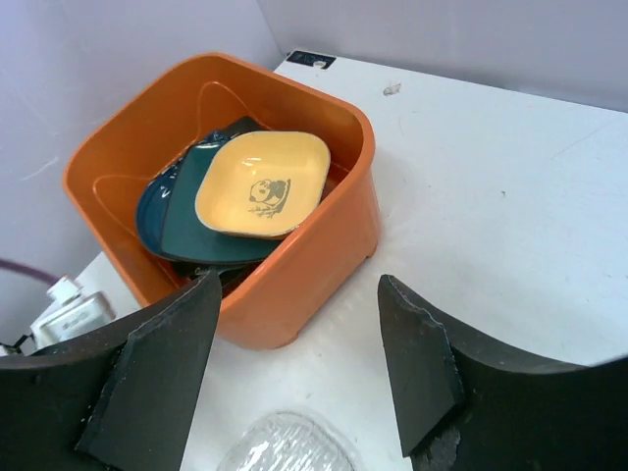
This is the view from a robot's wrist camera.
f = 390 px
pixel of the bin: 293,275
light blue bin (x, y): No light blue bin in this image.
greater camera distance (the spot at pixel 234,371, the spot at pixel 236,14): The spot at pixel 236,14.
